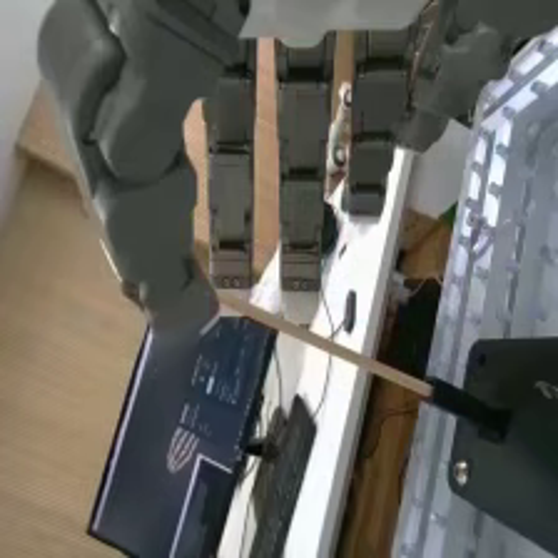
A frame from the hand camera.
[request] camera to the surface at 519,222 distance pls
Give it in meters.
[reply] 0.230
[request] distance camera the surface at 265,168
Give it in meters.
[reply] 2.644
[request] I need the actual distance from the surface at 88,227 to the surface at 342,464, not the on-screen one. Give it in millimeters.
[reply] 2482
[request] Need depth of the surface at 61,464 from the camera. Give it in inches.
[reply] 89.4
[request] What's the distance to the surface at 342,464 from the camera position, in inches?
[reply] 20.6
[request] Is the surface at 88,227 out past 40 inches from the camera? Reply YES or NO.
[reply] YES.
